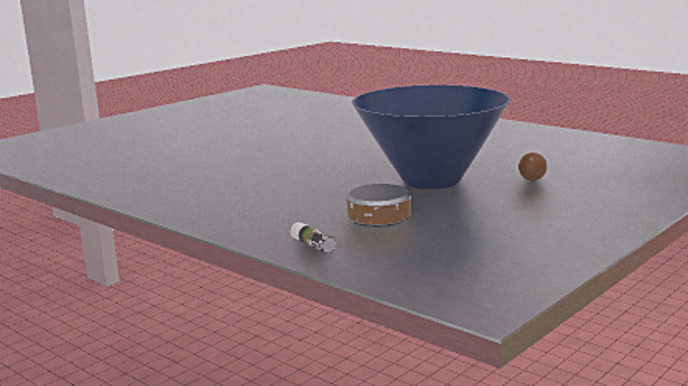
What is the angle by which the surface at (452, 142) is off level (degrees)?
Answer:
about 59 degrees
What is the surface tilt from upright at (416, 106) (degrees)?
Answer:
about 30 degrees
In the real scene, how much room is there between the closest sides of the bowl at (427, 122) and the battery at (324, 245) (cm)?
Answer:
about 19.8 centimetres
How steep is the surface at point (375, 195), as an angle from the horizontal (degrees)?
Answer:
about 1 degree
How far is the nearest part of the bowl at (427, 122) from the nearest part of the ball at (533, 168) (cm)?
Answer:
about 6.1 centimetres
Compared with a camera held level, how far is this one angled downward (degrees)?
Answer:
about 18 degrees
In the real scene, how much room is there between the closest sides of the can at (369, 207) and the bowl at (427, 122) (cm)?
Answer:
about 6.2 centimetres
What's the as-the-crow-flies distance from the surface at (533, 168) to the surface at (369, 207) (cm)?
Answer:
about 28.9 centimetres
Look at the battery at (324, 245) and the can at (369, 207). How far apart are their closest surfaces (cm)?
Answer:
about 7.0 centimetres
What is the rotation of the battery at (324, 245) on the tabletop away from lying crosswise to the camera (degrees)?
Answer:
about 54 degrees
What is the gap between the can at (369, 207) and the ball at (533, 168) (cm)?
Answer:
about 20.8 centimetres
